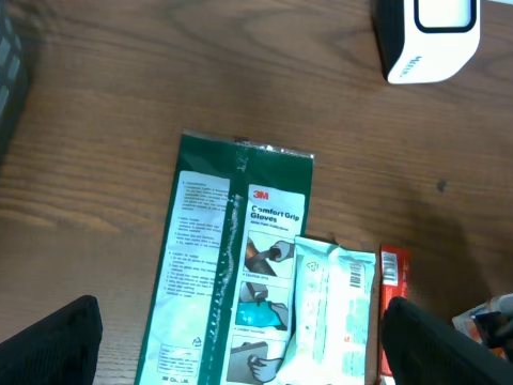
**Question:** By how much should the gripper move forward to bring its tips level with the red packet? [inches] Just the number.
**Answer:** 8.7

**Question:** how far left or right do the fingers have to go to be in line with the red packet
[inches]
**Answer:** 6.3 right

